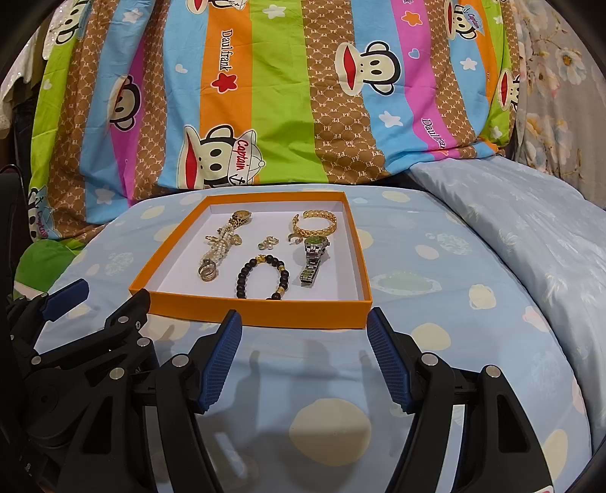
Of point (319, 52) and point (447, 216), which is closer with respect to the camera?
point (447, 216)

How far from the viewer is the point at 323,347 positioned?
16.2cm

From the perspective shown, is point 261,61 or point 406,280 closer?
point 406,280

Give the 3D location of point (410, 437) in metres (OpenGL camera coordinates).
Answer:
(0.028, -0.048, -0.043)

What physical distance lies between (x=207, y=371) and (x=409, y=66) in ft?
2.569

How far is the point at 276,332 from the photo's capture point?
173 millimetres

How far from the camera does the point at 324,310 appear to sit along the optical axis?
161 millimetres

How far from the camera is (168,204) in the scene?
1.290 ft

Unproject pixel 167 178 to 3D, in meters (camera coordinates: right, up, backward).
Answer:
(-0.336, 0.188, -0.484)

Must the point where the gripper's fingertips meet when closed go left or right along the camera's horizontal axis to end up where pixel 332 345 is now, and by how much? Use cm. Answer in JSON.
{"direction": "right", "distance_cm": 1.9}

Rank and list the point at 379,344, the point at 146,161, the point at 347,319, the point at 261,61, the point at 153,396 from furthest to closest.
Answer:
the point at 146,161
the point at 261,61
the point at 347,319
the point at 379,344
the point at 153,396

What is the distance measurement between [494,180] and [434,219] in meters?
0.264

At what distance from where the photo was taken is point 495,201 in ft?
0.980

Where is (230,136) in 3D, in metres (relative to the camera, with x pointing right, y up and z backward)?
(-0.175, 0.281, -0.489)

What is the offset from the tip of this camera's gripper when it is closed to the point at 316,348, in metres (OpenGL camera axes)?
(0.008, -0.031, -0.032)

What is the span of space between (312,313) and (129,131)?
2.440 feet

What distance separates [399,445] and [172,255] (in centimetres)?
27.6

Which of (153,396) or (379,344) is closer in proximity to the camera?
(153,396)

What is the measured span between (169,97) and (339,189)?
50.5 cm

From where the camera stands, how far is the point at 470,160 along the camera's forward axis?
50.8cm

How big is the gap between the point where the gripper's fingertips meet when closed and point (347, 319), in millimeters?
49

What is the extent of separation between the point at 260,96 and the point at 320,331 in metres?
0.552

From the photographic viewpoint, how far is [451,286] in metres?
0.202

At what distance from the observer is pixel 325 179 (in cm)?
49.6

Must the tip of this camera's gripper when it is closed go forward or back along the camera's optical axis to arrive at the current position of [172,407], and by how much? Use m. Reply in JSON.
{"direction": "back", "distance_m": 0.079}

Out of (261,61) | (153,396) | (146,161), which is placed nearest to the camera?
(153,396)

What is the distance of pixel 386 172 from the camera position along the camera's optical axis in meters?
0.459
